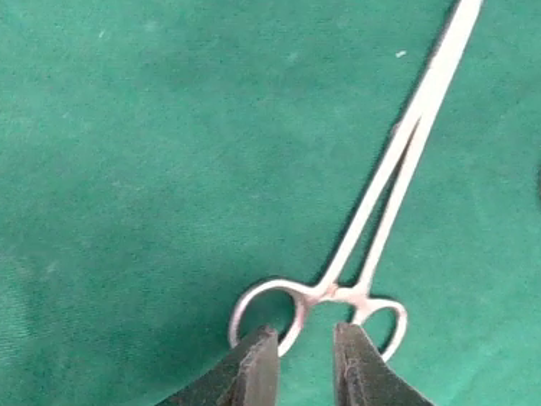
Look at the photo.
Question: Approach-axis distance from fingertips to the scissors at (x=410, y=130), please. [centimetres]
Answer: ~4.5 centimetres

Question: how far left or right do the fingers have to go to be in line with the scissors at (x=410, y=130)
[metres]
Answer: right 0.029 metres

